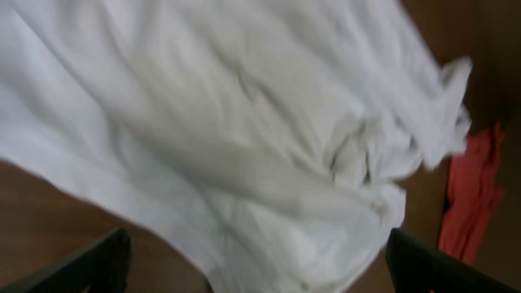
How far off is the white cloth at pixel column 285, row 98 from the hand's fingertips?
Close to 15.3cm.

